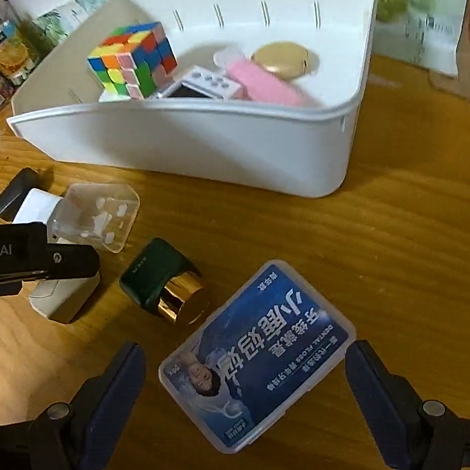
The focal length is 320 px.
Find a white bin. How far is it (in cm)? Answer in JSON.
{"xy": [191, 146], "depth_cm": 18.0}
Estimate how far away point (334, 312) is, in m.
0.14
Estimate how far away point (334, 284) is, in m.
0.18
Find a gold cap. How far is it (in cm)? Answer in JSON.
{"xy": [185, 298], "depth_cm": 16.1}
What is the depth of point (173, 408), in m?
0.17
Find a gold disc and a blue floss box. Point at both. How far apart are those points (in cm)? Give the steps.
Gold disc: at (279, 56), depth ≈ 23.8 cm
Blue floss box: at (256, 354), depth ≈ 14.3 cm
Difference across the image ≈ 22.9 cm
Depth difference = 23.8 − 14.3 = 9.5 cm
Distance = √(difference across the image² + depth difference²) = √(22.9² + 9.5²) = 24.8 cm
